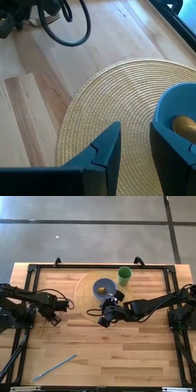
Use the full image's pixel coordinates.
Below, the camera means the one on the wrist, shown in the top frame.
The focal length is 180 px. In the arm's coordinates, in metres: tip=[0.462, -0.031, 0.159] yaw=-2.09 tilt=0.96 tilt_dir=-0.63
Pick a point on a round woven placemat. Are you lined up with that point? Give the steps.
Round woven placemat: at (107, 103)
Where the gripper would land, going straight down: (109, 177)
Offset right in the picture ≈ -0.009 m
Offset up in the picture ≈ 0.117 m
Picture right, in the arm's axes = (cos(yaw), sin(yaw)) = (cos(-2.09), sin(-2.09)) = (-0.496, -0.868)
Picture up, in the arm's axes = (-sin(yaw), cos(yaw)) = (0.868, -0.496)
Move = offset right * picture right + offset up * picture up = -0.009 * (-0.496, -0.868) + 0.117 * (0.868, -0.496) = (0.106, -0.050) m
Target = tip + move = (0.462, -0.031) + (0.106, -0.050) = (0.568, -0.081) m
Distance to move = sqrt(0.106^2 + (-0.050)^2) = 0.117 m
Lined up (within 0.02 m)? 0.117 >= 0.02, so no
